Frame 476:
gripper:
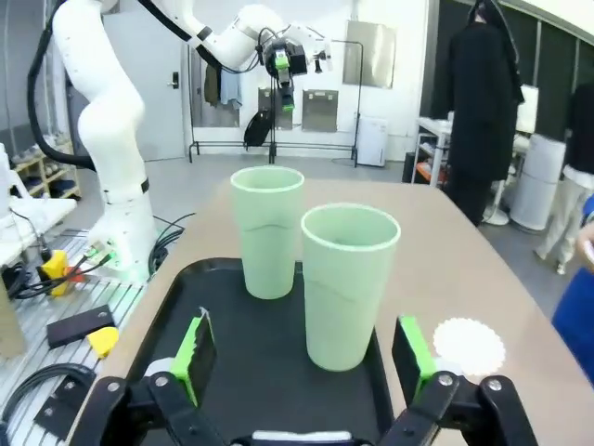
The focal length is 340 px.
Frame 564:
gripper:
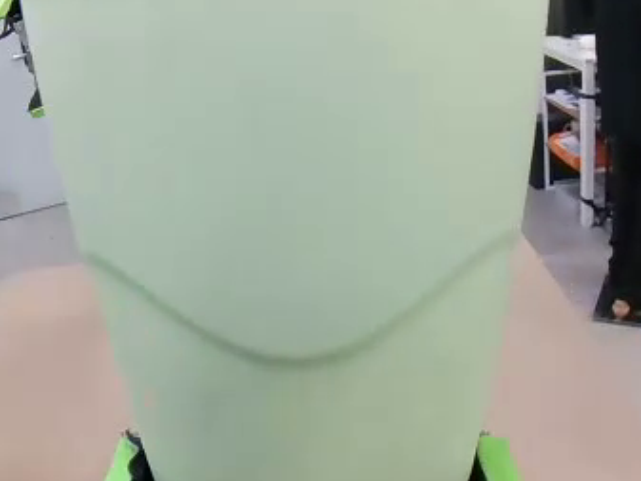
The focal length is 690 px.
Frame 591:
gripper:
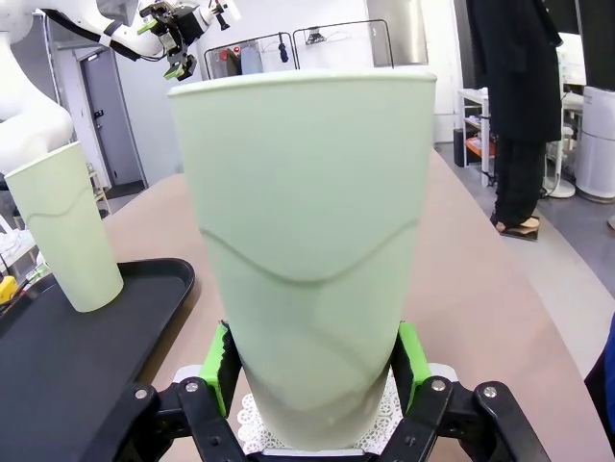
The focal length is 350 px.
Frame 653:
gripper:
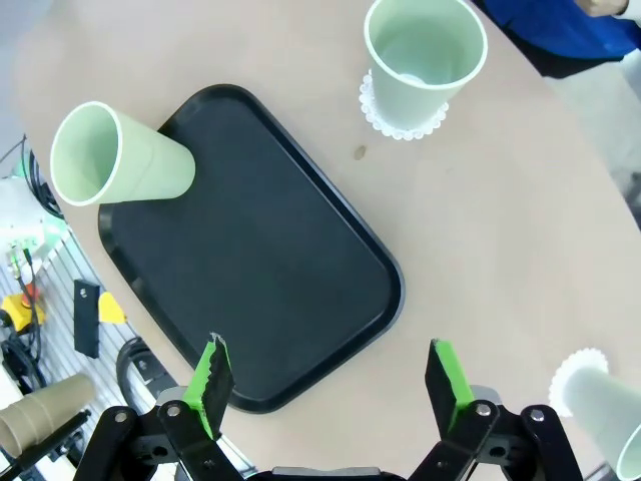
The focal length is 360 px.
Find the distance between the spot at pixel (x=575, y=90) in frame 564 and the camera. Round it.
2.8 m
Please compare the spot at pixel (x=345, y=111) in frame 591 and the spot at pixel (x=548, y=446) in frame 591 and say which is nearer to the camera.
The spot at pixel (x=345, y=111) in frame 591
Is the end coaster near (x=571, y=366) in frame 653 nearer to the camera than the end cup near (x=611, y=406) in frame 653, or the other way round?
The end cup
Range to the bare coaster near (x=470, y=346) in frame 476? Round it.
0.4 m
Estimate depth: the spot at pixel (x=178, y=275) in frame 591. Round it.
0.3 m
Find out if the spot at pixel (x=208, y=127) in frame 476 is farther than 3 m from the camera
Yes
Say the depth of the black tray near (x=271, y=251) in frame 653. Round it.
0.4 m
